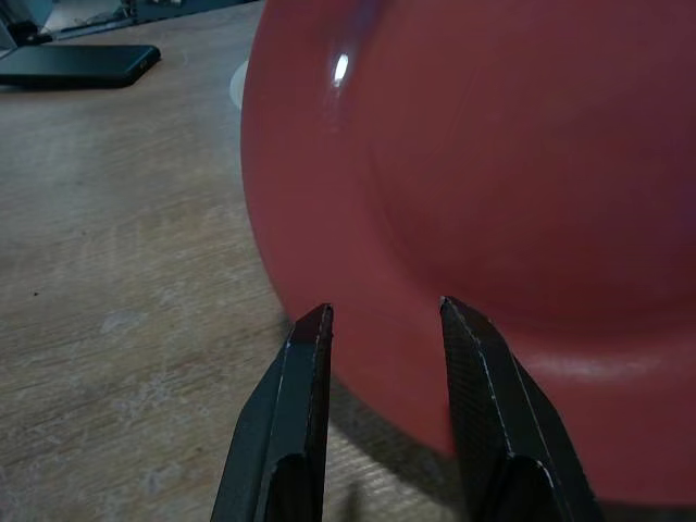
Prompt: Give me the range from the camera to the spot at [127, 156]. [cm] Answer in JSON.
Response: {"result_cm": 31.0}

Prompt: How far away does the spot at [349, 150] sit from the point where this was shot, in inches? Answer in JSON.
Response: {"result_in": 6.5}

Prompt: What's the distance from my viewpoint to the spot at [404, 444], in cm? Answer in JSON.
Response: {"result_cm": 14.5}

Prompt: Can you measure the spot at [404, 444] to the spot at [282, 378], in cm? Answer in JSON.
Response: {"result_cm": 8.1}

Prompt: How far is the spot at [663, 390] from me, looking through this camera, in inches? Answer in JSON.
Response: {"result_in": 4.5}

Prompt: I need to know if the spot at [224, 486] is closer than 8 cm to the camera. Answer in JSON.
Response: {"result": true}

